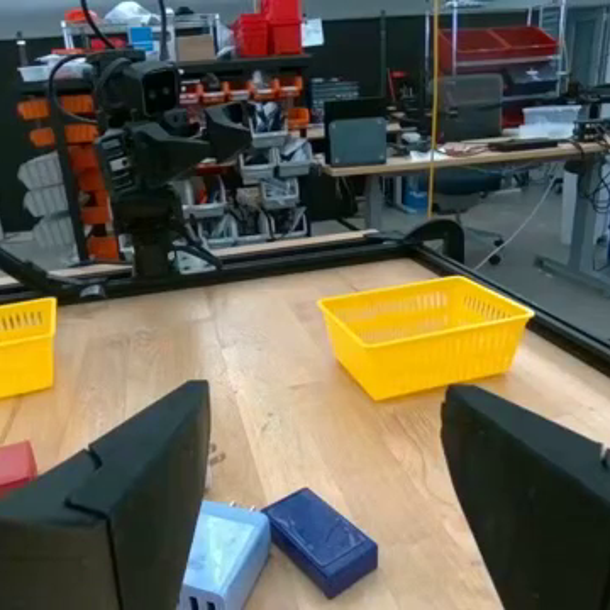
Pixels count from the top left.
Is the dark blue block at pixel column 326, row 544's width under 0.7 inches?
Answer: No.
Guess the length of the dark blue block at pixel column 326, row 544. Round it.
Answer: 2 inches.
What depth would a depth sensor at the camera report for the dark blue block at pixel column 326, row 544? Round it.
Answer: 11 inches.
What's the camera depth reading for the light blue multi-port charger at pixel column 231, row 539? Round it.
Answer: 11 inches.
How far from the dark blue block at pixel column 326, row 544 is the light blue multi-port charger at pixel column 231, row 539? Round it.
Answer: 2 inches.
